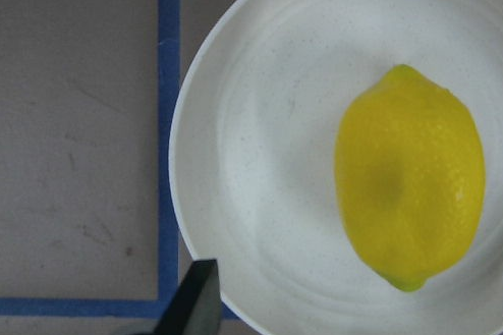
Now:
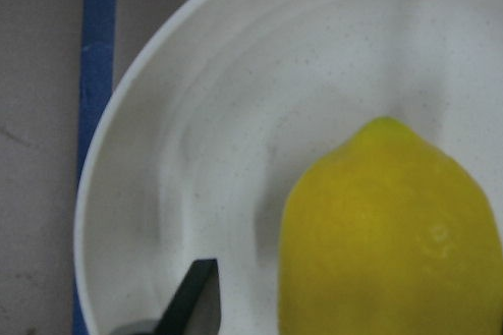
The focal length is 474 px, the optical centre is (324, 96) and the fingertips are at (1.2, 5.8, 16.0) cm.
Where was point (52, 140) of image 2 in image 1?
[140, 109]
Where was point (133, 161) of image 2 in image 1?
[201, 114]
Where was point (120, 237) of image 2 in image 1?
[194, 168]
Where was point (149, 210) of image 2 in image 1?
[211, 150]
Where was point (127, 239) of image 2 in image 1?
[198, 170]
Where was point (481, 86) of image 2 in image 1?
[431, 48]
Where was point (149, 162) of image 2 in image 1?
[210, 115]
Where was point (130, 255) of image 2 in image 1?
[201, 180]
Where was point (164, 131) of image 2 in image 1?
[219, 93]
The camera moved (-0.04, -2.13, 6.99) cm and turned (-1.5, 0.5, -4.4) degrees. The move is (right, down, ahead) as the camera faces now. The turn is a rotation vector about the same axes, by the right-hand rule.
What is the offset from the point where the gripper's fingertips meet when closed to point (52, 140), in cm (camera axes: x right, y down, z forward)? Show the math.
In image 1: (140, 109)
Lens distortion: small
Without the rotation = (140, 109) rotated by (1.5, -0.5, 4.4) degrees = (135, 82)
Parallax in x = 135 - 52 = 83 px
Pixels from centre = 135 - 324 = -189 px
Depth = (focal length × move right - pixels from centre × move ahead) / parallax = (474 × (-0.04) - (-189) × 6.99) / 83 = (-18.96 - (-1321.11)) / 83 = 1302.15 / 83 = 15.7 cm
Right of the camera = (x - centre x) × depth / focal length = (52 - 324) × 15.7 / 474 = -9.0 cm
Down from the camera = (y - centre y) × depth / focal length = (140 - 96) × 15.7 / 474 = 1.5 cm
Offset = (right, down, depth) - fingertips = (-9.0, 1.5, 15.7) - (1.2, 5.8, 16.0) = (-10.2, -4.3, -0.3) cm
Would closing now pinch that exact spot? no
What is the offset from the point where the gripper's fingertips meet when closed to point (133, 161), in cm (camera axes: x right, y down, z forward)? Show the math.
In image 1: (201, 114)
Lens distortion: small
Without the rotation = (201, 114) rotated by (1.5, -0.5, 4.4) degrees = (196, 92)
Parallax in y = 92 - 161 = -69 px
Pixels from centre = 92 - 96 = -4 px
Depth = (focal length × move down - pixels from centre × move ahead) / parallax = (474 × (-2.13) - (-4) × 6.99) / (-69) = (-1009.62 - (-27.96)) / (-69) = -981.66 / (-69) = 14.2 cm
Right of the camera = (x - centre x) × depth / focal length = (133 - 324) × 14.2 / 474 = -5.7 cm
Down from the camera = (y - centre y) × depth / focal length = (161 - 96) × 14.2 / 474 = 1.9 cm
Offset = (right, down, depth) - fingertips = (-5.7, 1.9, 14.2) - (1.2, 5.8, 16.0) = (-6.9, -3.9, -1.8) cm
Would closing now pinch that exact spot? no
